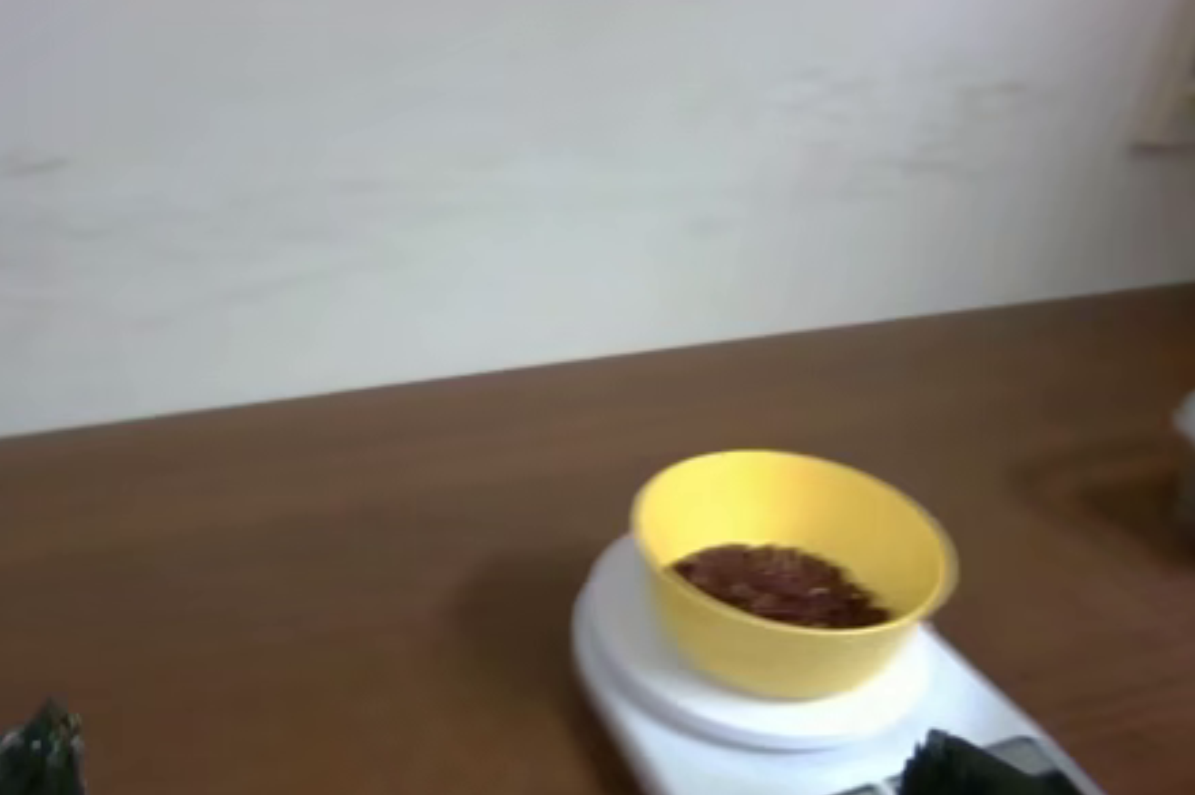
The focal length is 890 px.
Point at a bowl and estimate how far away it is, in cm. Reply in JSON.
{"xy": [749, 494], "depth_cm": 39.9}
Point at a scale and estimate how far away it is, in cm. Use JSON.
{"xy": [766, 774], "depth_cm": 32.0}
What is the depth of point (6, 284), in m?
0.532
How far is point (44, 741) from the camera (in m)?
0.088
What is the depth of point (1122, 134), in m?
0.757
